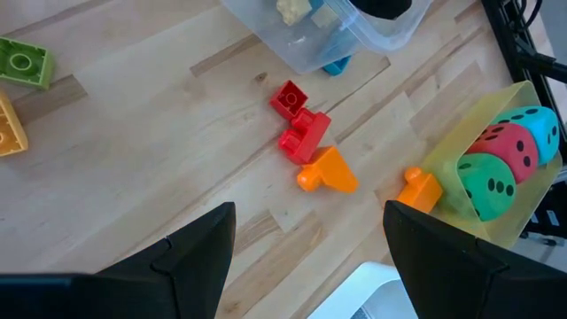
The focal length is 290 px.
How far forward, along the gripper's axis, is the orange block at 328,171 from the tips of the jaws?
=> 0.222 m
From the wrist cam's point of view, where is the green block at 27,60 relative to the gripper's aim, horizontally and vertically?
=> Left: 0.225 m and up: 0.054 m
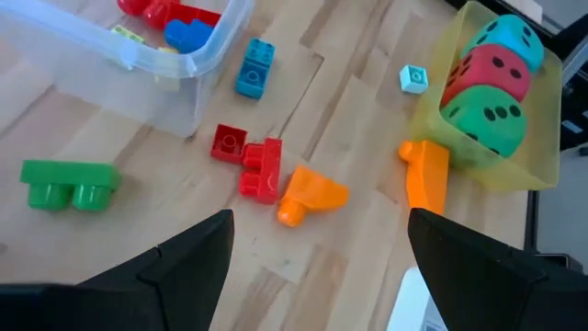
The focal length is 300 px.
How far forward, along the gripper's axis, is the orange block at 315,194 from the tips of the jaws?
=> 0.182 m
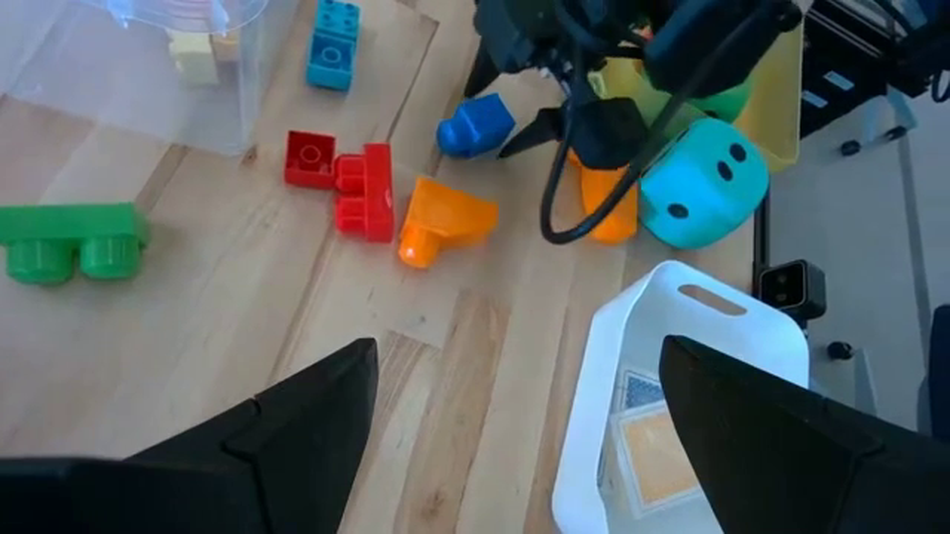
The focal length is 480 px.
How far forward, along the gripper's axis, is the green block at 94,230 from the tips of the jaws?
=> 0.159 m
